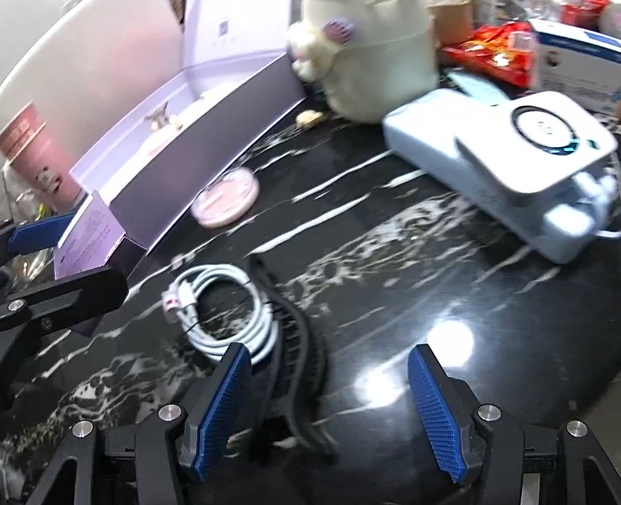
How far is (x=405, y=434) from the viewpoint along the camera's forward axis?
11.5 cm

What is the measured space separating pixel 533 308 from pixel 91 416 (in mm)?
285

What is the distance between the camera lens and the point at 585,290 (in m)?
0.12

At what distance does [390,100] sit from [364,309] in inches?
6.07

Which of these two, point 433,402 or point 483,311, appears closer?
point 433,402

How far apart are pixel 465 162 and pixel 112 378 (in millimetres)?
265

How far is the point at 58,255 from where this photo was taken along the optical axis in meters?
0.14

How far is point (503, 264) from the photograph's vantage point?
0.14 metres

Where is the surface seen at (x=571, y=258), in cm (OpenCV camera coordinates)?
(13.3, 0.2, 12.4)

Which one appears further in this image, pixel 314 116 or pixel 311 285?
pixel 314 116

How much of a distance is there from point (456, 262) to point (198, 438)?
143mm

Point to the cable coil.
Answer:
(222,319)

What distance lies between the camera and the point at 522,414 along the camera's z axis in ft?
0.33

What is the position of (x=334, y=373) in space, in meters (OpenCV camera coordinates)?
(0.011, 0.057, 0.142)

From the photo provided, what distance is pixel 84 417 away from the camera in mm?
169

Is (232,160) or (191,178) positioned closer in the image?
(191,178)

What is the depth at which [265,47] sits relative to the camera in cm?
28.6

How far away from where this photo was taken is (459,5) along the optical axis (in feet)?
0.74
